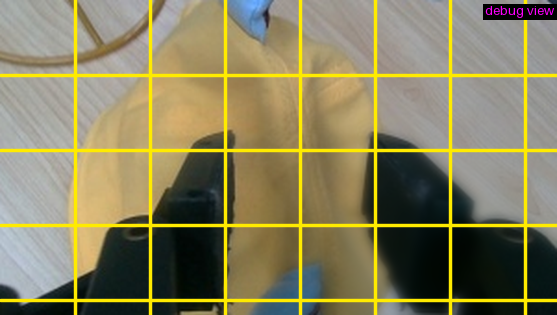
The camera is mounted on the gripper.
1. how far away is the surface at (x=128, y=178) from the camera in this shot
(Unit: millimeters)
190
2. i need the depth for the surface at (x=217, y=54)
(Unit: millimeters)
154
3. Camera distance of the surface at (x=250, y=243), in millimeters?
148
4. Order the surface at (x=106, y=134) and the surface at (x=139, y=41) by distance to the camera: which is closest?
surface at (x=106, y=134)
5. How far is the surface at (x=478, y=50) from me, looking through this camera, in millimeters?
342
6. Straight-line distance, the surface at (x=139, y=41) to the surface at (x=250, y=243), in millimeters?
185
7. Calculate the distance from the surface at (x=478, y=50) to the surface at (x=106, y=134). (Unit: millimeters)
300
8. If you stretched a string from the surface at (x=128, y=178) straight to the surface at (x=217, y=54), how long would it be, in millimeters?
78
